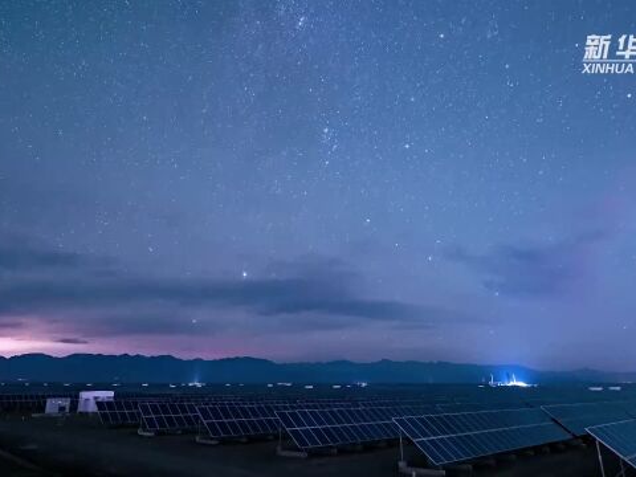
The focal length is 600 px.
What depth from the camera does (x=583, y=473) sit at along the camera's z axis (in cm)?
2677

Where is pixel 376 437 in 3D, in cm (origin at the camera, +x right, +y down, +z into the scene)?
(319, 1085, 3249)

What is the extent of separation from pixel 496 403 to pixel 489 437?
723 inches

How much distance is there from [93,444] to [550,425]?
26.4 meters

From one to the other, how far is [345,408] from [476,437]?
9.72m

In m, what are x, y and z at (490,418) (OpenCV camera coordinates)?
(9.04, 9.43, 31.45)

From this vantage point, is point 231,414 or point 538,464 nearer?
point 538,464

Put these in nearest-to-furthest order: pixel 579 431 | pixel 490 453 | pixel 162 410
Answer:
pixel 490 453 < pixel 579 431 < pixel 162 410

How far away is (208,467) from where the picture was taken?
26.5 meters

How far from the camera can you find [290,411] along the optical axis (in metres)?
31.4

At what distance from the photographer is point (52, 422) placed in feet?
170

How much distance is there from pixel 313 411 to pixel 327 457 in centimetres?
333

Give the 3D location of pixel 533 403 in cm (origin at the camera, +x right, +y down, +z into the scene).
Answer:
(2071, 1595, 5796)

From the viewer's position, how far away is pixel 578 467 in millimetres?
28525

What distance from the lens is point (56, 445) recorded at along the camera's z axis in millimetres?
33910

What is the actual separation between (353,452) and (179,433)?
47.5 feet

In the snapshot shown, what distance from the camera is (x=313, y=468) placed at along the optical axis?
87.0ft

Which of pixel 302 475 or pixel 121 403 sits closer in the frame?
pixel 302 475

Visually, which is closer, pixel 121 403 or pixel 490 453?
pixel 490 453

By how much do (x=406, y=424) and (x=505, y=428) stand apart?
315 inches

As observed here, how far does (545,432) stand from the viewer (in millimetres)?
32746

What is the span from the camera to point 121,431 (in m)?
42.7

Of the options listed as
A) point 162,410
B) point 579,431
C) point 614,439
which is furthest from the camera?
point 162,410
